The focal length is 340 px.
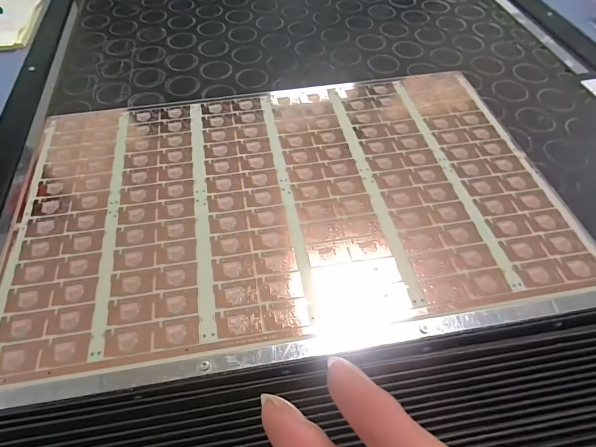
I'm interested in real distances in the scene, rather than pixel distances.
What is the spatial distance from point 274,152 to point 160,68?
0.743 ft

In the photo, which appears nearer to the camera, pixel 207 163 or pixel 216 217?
pixel 216 217

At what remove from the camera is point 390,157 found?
37.4cm

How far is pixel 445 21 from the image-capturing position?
0.533 metres

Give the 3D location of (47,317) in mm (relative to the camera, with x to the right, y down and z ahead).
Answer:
(-200, 75, 259)

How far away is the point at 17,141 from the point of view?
0.363 metres

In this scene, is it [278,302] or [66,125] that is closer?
[278,302]

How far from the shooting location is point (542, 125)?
41.2 centimetres

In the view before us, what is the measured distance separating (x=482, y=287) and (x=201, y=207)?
25.7cm

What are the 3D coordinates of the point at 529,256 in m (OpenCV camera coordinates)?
(0.198, 0.028, 0.314)

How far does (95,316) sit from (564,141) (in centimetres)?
49.7

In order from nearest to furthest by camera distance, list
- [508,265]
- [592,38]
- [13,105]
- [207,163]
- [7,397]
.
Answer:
[7,397] < [508,265] < [207,163] < [13,105] < [592,38]

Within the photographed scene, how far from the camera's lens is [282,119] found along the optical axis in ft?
1.313

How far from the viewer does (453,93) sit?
1.441ft

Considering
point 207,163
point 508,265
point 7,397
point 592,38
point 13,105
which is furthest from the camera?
point 592,38

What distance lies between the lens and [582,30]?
1.743ft

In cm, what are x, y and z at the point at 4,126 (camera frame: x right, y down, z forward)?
(-34.5, -11.4, 37.7)

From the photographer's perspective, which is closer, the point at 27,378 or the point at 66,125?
the point at 27,378

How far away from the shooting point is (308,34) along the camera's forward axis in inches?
19.99

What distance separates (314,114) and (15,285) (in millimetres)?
342

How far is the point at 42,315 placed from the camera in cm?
25.9

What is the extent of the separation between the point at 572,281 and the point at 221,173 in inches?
12.81

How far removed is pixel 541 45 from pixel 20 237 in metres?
0.678
